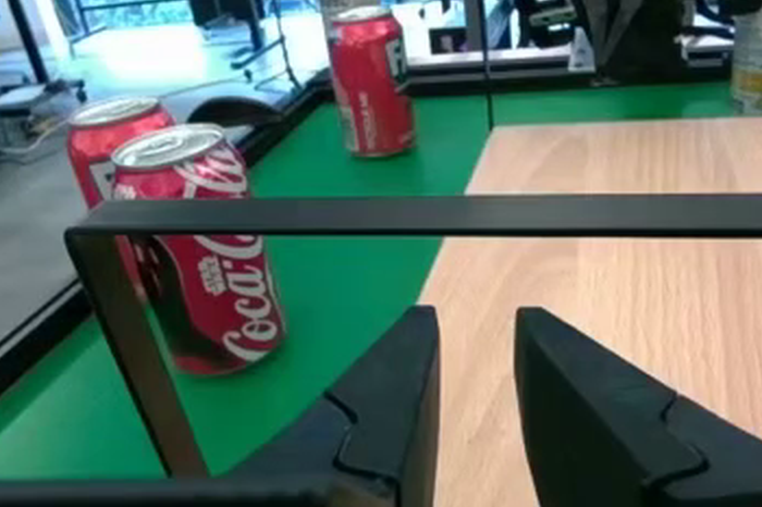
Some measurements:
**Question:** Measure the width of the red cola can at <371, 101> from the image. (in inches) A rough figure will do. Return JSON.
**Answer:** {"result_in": 2}

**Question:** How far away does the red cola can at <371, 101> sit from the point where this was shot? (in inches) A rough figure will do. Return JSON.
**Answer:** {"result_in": 24}

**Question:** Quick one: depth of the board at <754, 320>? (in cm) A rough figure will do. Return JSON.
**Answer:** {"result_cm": 28}

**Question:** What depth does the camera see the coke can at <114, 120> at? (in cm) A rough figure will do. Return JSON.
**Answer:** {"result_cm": 41}

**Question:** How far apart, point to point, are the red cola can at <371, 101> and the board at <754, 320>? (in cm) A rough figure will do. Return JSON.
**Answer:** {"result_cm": 39}

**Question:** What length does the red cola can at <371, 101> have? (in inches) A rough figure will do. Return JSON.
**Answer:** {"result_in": 5}

